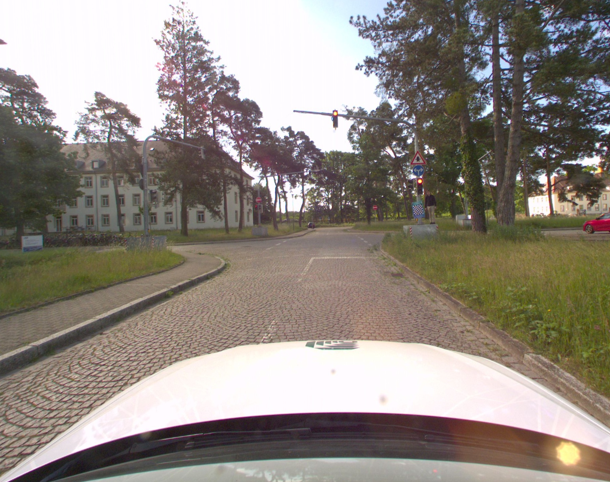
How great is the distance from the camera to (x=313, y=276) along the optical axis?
8.69 metres

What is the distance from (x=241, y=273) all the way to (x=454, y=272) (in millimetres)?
6285

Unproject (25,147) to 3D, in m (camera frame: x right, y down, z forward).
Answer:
(-24.23, -8.09, 29.11)

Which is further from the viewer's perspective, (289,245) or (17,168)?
(17,168)

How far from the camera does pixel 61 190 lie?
105 ft

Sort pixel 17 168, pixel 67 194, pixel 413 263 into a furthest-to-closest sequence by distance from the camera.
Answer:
1. pixel 67 194
2. pixel 17 168
3. pixel 413 263

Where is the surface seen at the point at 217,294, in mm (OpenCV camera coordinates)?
(-1930, 1170, 7374)

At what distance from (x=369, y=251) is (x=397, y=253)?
3317 millimetres

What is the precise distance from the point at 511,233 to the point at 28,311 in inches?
575

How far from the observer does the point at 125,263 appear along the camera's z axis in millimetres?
10290

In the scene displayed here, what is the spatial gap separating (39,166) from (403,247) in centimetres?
3187

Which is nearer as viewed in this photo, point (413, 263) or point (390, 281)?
point (390, 281)

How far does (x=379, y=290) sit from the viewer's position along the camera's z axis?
699cm

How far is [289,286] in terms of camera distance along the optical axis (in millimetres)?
7474

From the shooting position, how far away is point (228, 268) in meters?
12.1

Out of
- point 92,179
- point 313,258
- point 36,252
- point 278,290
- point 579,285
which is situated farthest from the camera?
point 92,179

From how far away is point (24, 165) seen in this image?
91.0ft

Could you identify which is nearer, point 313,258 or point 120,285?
point 120,285

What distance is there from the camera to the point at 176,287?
8165 mm

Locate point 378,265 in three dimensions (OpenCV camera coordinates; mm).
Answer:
(2579, 815, 10851)

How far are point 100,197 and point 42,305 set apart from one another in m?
63.4

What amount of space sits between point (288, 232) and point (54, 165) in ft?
77.6

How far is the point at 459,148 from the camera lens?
54.0 feet
